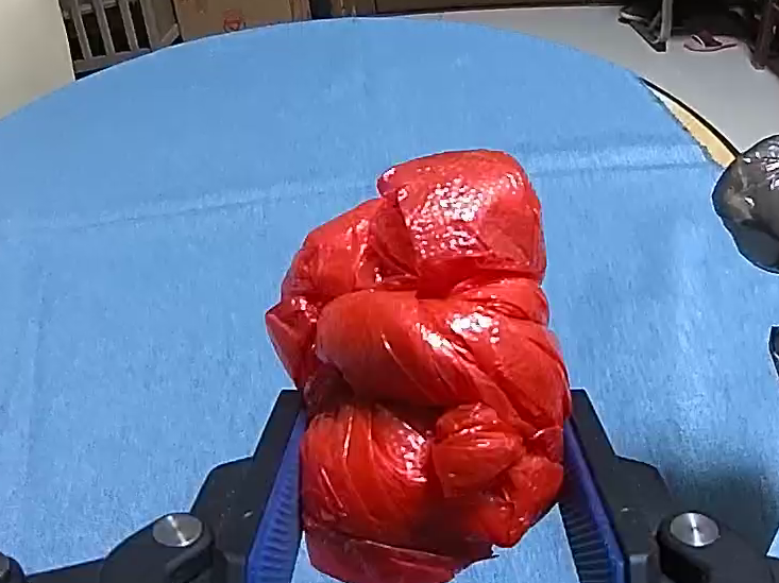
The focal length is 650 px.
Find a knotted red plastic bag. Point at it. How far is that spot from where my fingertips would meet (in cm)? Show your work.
Where the fingertips would meet: at (424, 408), depth ≈ 13.1 cm
Knotted red plastic bag: at (406, 324), depth ≈ 9.4 cm
Ahead = object depth - fingertip depth = 9.4 - 13.1 = -3.7 cm
Right of the fingertips ≈ -0.3 cm
Down from the fingertips ≈ -2.2 cm
Straight-line distance = sqrt(ahead^2 + right^2 + down^2) = sqrt((-3.7)^2 + (-0.3)^2 + (-2.2)^2) = 4.3 cm
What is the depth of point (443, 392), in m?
0.094
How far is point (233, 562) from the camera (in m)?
0.069
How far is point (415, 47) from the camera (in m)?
0.719
